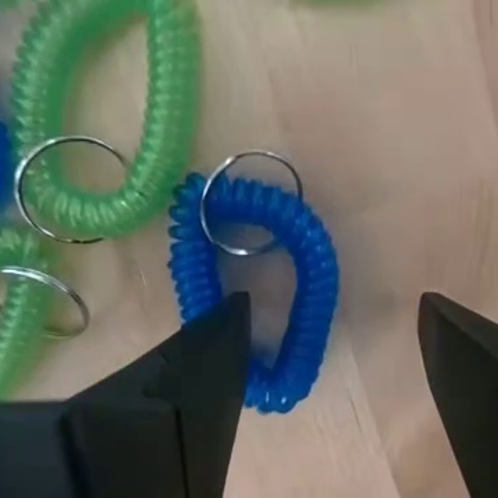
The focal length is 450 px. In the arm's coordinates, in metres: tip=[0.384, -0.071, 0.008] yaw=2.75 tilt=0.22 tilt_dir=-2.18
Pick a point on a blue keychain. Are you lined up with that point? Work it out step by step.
Blue keychain: at (270, 299)
Where the gripper would land: (336, 326)
Error right in the image ≈ -0.017 m
Error up in the image ≈ 0.006 m
Image right, in the arm's axes = (cos(yaw), sin(yaw)) = (cos(2.75), sin(2.75)) = (-0.924, 0.382)
Image up, in the arm's axes = (-sin(yaw), cos(yaw)) = (-0.382, -0.924)
Move = error right * image right + error up * image up = -0.017 * (-0.924, 0.382) + 0.006 * (-0.382, -0.924) = (0.013, -0.012) m
Target = tip + move = (0.384, -0.071) + (0.013, -0.012) = (0.397, -0.083) m
Length of the move = sqrt(0.013^2 + (-0.012)^2) = 0.018 m
Lined up (within 0.02 m)? 0.018 < 0.02, so yes
